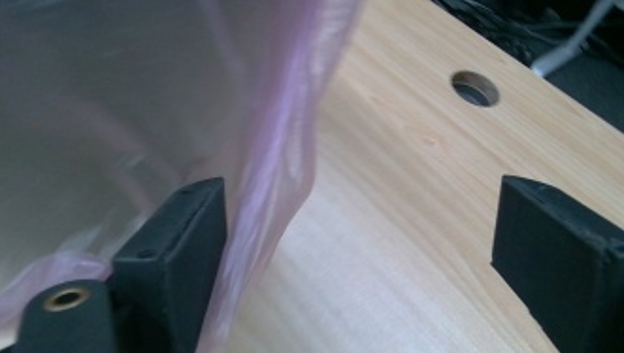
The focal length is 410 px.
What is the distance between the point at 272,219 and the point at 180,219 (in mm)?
178

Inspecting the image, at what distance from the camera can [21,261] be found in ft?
0.742

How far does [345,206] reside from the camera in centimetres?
27.8

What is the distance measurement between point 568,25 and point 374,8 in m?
1.686

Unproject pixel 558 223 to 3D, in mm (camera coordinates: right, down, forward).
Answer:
(47, 9, 76)

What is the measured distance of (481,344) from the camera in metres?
0.239

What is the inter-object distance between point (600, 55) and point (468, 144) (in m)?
1.845

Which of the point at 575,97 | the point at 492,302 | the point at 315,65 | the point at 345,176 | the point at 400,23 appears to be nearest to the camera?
the point at 492,302

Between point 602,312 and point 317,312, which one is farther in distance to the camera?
point 317,312

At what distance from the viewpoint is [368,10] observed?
0.422 m

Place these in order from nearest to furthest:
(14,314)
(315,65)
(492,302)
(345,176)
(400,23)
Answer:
(14,314) < (492,302) < (345,176) < (315,65) < (400,23)

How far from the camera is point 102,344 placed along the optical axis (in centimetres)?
5.3

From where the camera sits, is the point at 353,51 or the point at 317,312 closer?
the point at 317,312

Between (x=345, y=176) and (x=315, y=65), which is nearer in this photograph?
(x=345, y=176)

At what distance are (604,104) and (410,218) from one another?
1.656m

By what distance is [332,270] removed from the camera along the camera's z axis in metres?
0.249

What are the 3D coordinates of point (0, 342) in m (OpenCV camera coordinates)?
(-0.147, 0.079, 0.198)

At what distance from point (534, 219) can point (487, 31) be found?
1769 mm

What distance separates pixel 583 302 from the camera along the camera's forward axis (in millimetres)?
69

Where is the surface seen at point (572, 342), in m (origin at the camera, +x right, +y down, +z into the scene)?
(0.047, 0.030, 0.072)

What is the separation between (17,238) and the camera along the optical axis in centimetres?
23.1

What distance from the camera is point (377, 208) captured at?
281mm

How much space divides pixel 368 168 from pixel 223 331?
15.1 centimetres
